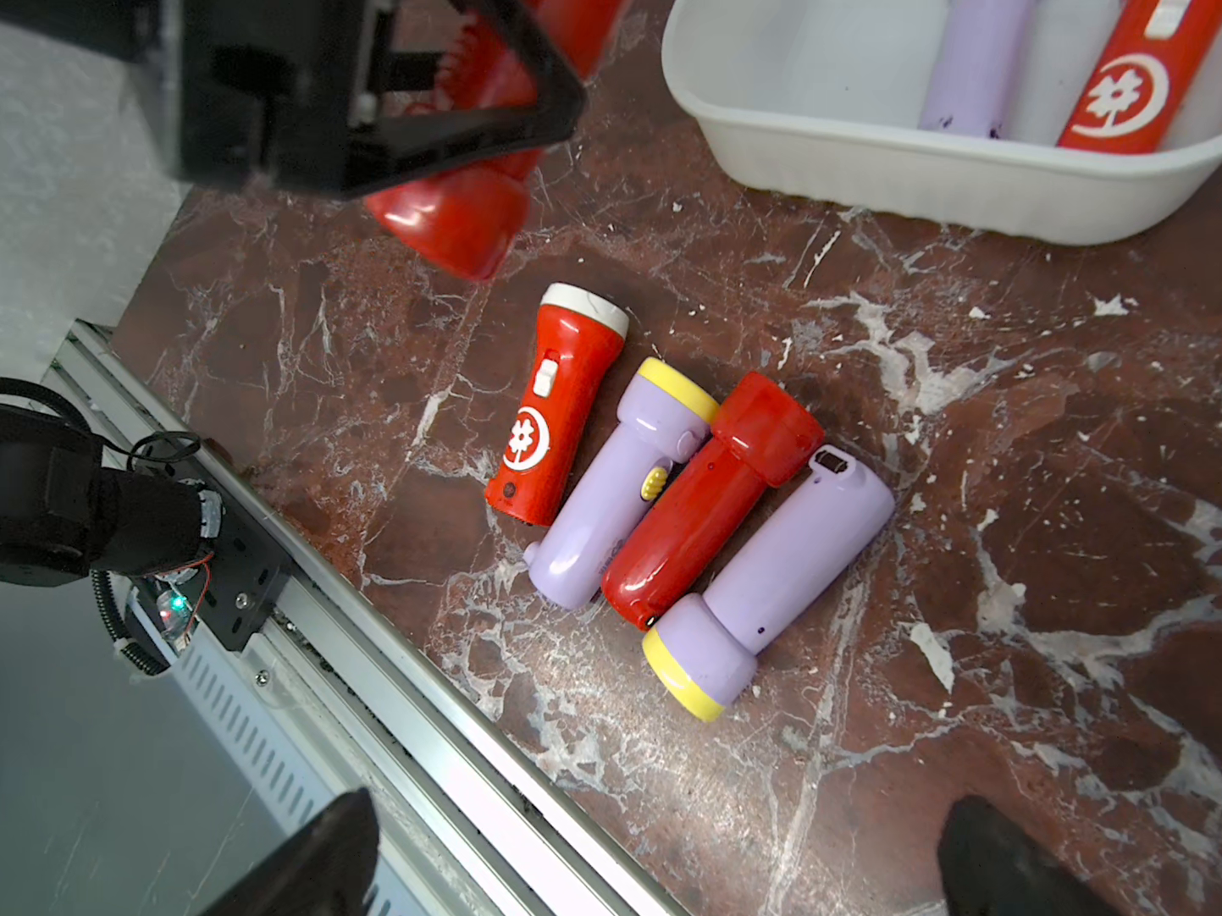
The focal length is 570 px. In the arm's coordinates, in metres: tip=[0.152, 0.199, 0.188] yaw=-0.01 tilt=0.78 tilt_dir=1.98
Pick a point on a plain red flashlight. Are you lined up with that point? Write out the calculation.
Plain red flashlight: pixel (458, 218)
Going straight down, the gripper lands at: (805, 710)
Gap right in the picture ~ -0.073 m
Gap up in the picture ~ 0.142 m
Picture right, in the arm's axes = (cos(yaw), sin(yaw)) = (cos(-0.01), sin(-0.01)) = (1.000, -0.010)
Picture up, in the arm's axes = (-sin(yaw), cos(yaw)) = (0.010, 1.000)
Move = gap right * picture right + gap up * picture up = -0.073 * (1.000, -0.010) + 0.142 * (0.010, 1.000) = (-0.072, 0.143) m
Target = tip + move = (0.152, 0.199) + (-0.072, 0.143) = (0.080, 0.342) m
Length of the move = sqrt((-0.072)**2 + 0.143**2) = 0.160 m
Lined up (within 0.02 m)? 0.160 >= 0.02, so no
